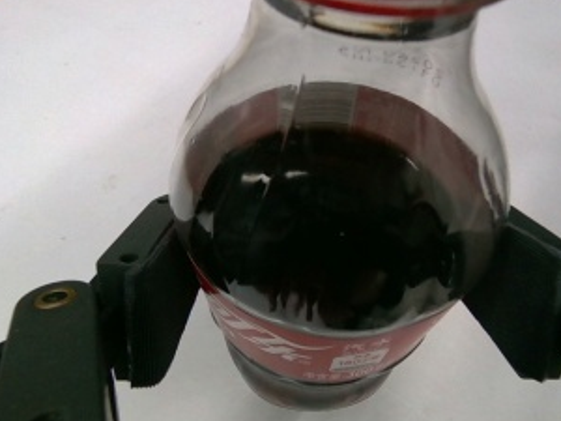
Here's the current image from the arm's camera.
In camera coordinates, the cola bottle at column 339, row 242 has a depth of 6.9 cm.
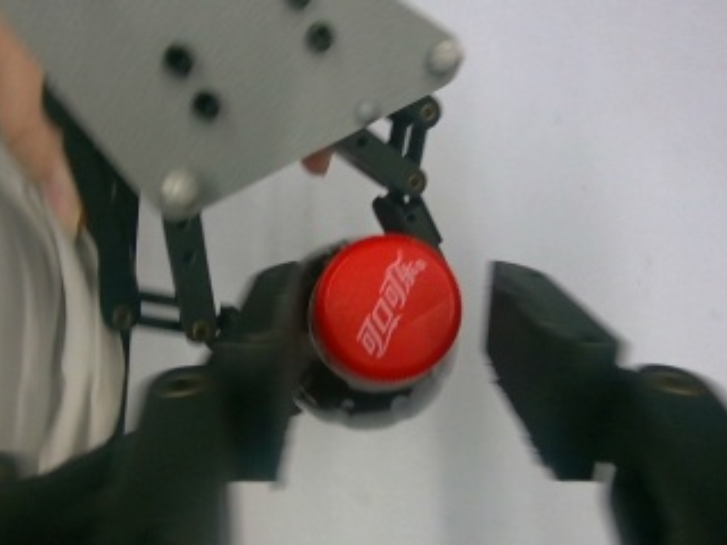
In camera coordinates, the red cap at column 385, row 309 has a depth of 10.6 cm.
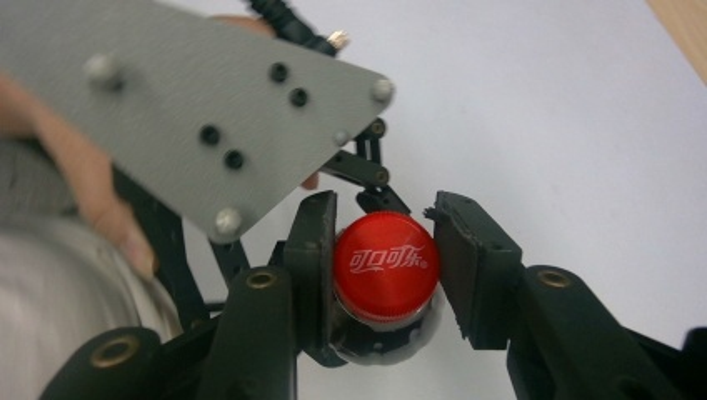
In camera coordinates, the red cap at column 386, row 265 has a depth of 11.0 cm.
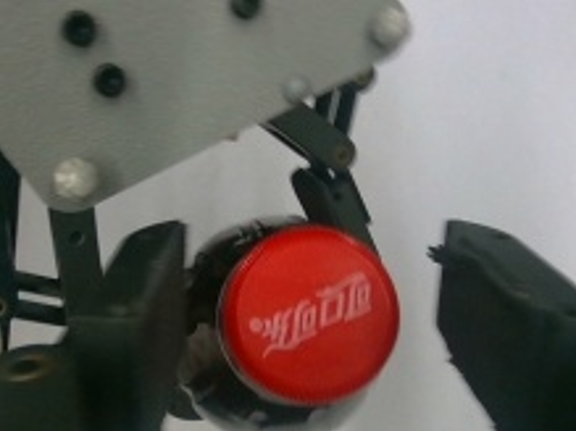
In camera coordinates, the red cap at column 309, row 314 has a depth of 10.5 cm.
